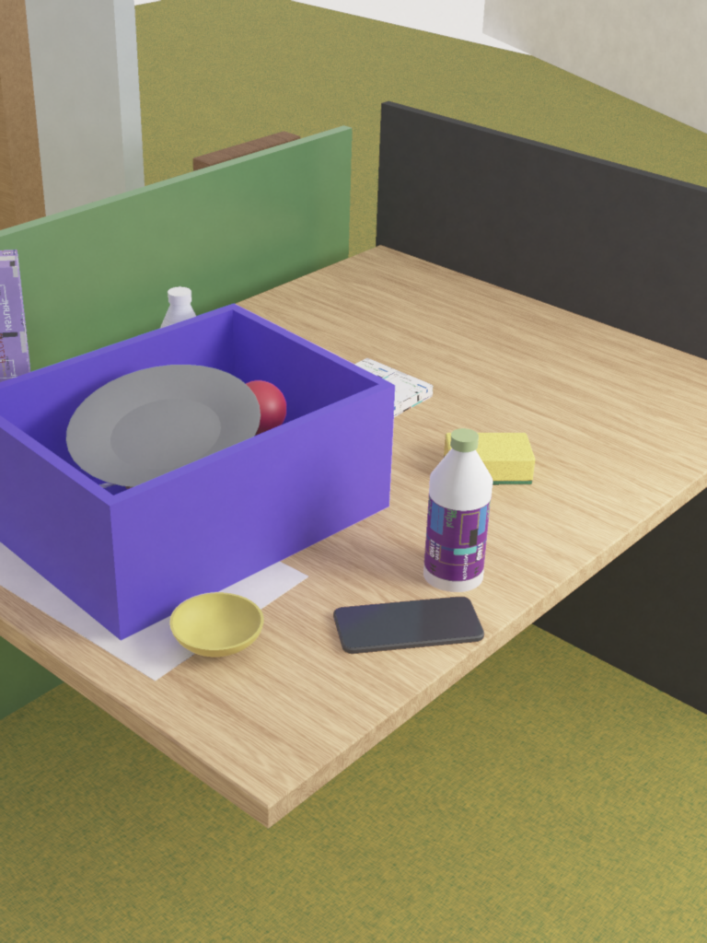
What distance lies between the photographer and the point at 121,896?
191.1cm

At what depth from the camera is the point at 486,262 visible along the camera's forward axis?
2231 mm

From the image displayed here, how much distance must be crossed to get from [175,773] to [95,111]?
132.3 cm

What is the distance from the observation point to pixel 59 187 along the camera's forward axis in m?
2.808

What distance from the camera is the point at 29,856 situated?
6.461 ft

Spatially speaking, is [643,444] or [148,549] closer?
[148,549]

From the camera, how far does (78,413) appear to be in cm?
154.3

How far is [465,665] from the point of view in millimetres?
1401

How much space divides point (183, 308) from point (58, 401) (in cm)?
24.1

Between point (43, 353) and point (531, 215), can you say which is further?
point (531, 215)

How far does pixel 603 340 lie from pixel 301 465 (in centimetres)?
75.8

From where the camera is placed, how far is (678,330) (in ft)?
6.658

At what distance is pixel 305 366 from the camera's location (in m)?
1.642

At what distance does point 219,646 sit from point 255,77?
4716 millimetres

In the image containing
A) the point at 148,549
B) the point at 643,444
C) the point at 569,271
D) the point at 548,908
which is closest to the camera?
the point at 148,549

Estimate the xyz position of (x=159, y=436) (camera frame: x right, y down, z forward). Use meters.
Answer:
(-0.224, -0.040, 1.523)

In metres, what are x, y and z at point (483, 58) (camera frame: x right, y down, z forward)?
(0.602, -1.908, 6.100)
